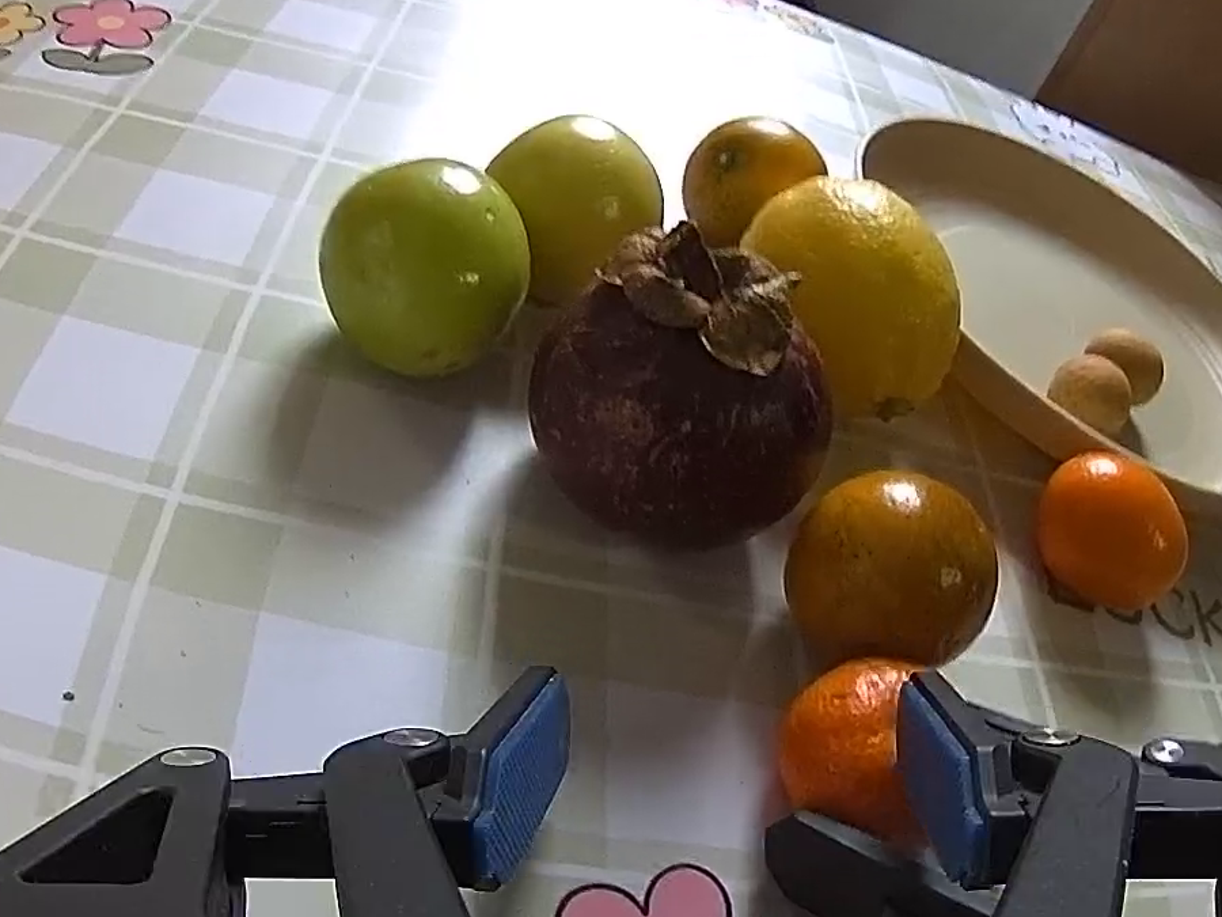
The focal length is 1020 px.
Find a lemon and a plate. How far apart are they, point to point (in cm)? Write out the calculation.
Lemon: at (875, 296), depth ~ 23.5 cm
Plate: at (1057, 260), depth ~ 38.9 cm
Difference in the image plane ~ 10.4 cm
Depth difference = 38.9 - 23.5 = 15.4 cm
Distance = sqrt(difference in the image plane**2 + depth difference**2) = sqrt(10.4**2 + 15.4**2) = 18.6 cm
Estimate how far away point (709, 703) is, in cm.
19.4
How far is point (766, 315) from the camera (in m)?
0.186
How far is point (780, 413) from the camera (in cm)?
18.8
